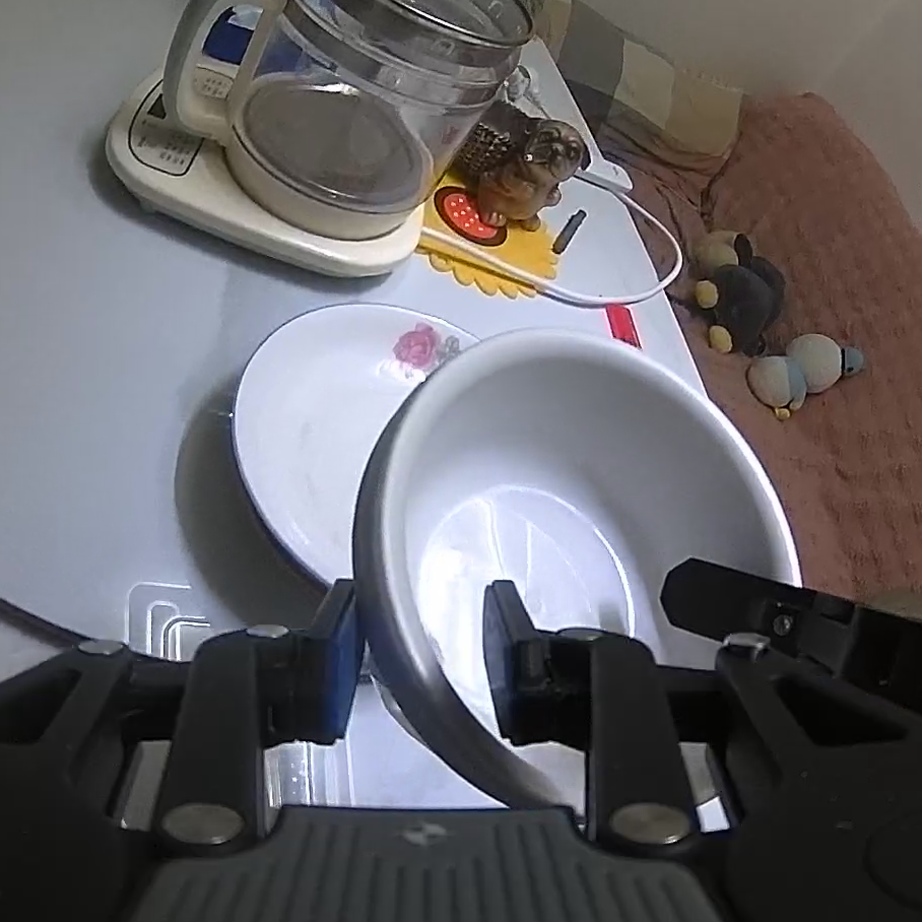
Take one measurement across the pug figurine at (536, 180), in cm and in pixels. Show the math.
True size: about 5.9 cm
Endpoints: (505, 157), (560, 198)
Size in pixels = sqrt((560 - 505)^2 + (198 - 157)^2) = 69 px
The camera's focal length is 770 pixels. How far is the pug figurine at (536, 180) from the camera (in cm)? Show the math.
Depth = focal length * true size / size in pixels = 770 * 5.9 / 69 = 65.8 cm
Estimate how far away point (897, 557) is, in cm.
130.2
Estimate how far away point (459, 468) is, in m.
0.187
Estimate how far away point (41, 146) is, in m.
0.465
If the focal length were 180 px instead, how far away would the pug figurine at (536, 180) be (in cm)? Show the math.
Depth = focal length * true size / size in pixels = 180 * 5.9 / 69 = 15.4 cm
